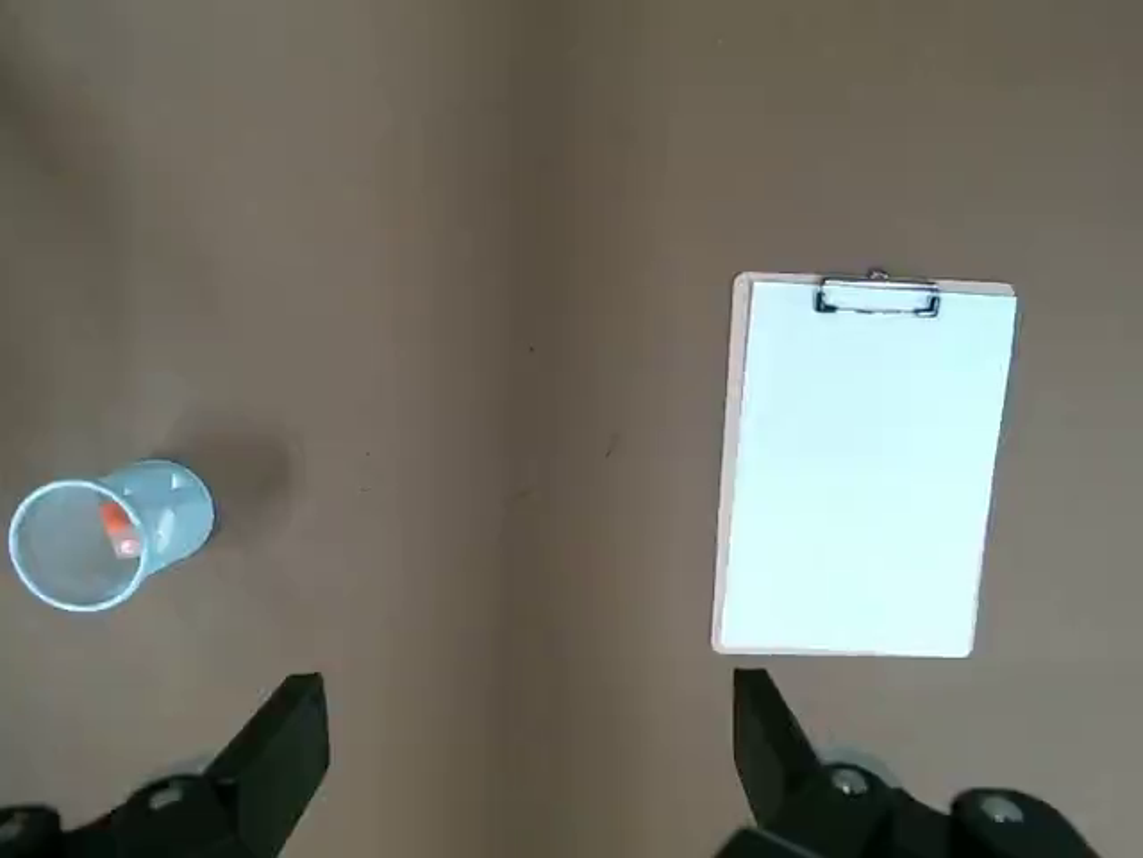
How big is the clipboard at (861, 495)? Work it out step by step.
Actual size ≈ 31.4 cm
Endpoints: (852, 654), (876, 272)
Apparent size = √((876 - 852)² + (654 - 272)²) = 383 px
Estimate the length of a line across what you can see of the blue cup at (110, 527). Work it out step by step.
Actual size ≈ 8.0 cm
Endpoints: (100, 480), (127, 598)
Apparent size = √((127 - 100)² + (598 - 480)²) = 121 px
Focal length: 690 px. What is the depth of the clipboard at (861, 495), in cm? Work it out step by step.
Depth = focal length · actual size / apparent size = 690 · 31.4 / 383 = 56.6 cm
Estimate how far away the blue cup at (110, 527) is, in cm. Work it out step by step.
Depth = focal length · actual size / apparent size = 690 · 8.0 / 121 = 45.6 cm
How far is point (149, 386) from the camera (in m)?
0.537
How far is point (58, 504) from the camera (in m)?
0.468
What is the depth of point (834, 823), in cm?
8.7
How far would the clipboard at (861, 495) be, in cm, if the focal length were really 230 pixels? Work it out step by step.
Depth = focal length · actual size / apparent size = 230 · 31.4 / 383 = 18.9 cm
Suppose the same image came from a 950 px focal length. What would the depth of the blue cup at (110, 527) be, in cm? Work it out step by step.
Depth = focal length · actual size / apparent size = 950 · 8.0 / 121 = 62.8 cm
